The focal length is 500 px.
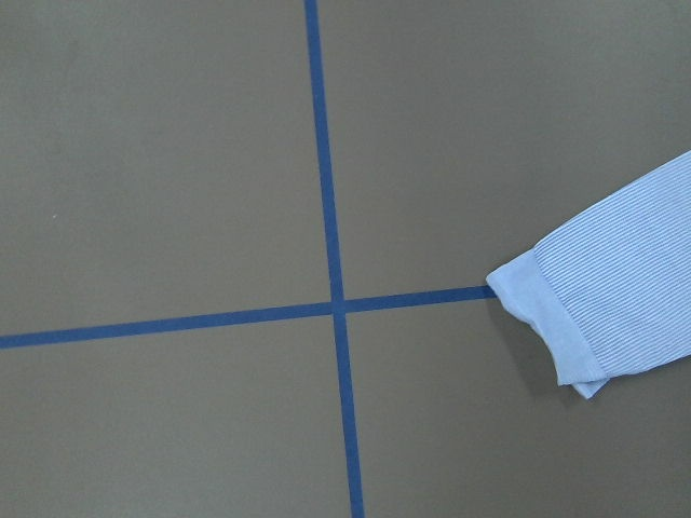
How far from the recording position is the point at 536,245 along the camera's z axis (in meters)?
0.392

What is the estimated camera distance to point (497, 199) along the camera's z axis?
1.307 ft

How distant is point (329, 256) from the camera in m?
0.399

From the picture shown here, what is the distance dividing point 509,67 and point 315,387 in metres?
0.299

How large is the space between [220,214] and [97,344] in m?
0.143

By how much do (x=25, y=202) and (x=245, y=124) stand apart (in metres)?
0.190

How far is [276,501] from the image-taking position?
38.9 centimetres

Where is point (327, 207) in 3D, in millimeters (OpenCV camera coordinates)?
(-15, -43, 401)

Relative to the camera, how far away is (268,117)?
16.02 inches

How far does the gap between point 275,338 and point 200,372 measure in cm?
6.6

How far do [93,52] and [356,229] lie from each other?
262 millimetres

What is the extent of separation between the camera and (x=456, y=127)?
1.321ft

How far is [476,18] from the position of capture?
0.407m

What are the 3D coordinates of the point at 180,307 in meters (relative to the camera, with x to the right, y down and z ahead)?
(-0.131, 0.036, 0.400)

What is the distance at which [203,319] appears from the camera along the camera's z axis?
0.399m

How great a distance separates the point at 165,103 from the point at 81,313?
0.600ft

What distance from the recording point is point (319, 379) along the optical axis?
39.4 centimetres

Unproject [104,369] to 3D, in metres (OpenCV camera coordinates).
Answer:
(-0.192, 0.086, 0.398)
